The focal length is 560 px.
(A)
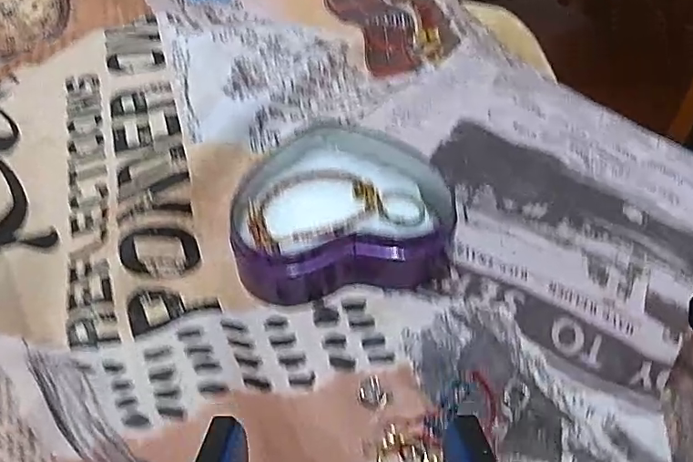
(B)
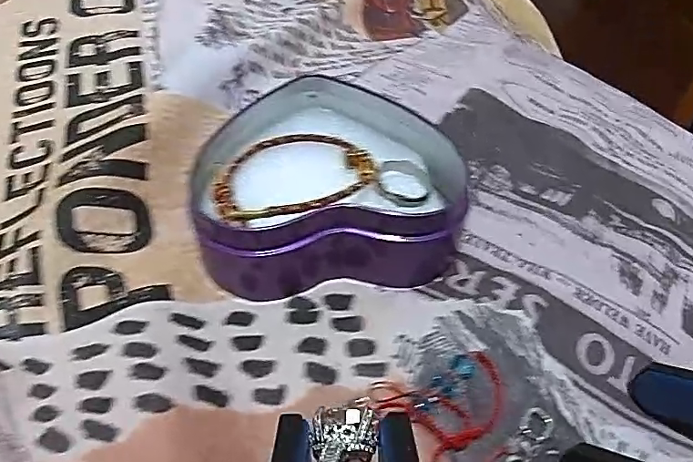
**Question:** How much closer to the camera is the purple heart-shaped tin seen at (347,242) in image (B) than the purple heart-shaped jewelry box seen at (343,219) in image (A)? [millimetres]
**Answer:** 60

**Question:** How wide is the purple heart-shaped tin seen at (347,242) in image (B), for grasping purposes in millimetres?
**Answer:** 99

